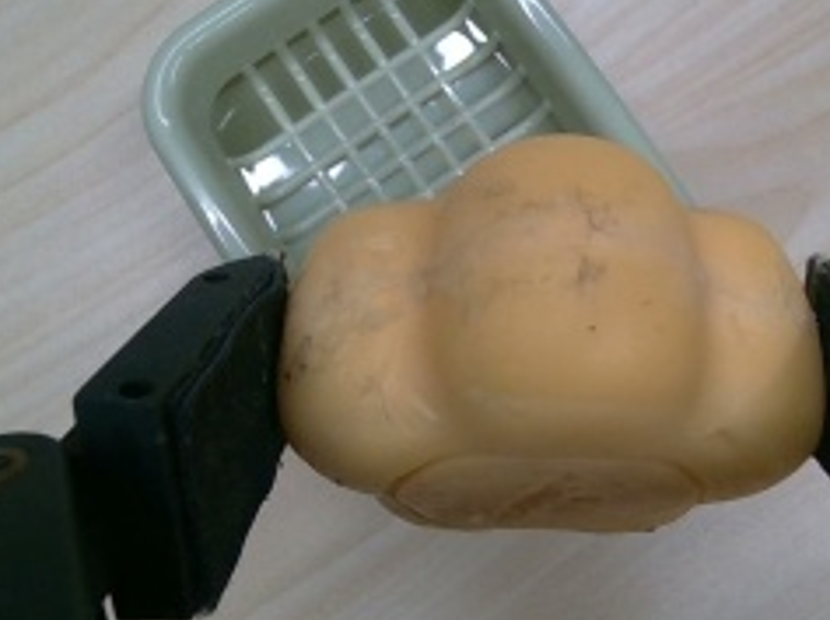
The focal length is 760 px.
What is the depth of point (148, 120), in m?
0.156
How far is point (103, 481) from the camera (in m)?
0.068
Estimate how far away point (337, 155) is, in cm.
17.4
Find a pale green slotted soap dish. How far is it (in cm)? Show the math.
Position in the image: (386, 57)
Edges: (222, 253), (563, 26)
Size in the image = sqrt((563 - 222)^2 + (253 - 26)^2) = 410 px
Actual size: about 8.6 cm
Depth = focal length * actual size / size in the image = 760 * 8.6 / 410 = 15.9 cm
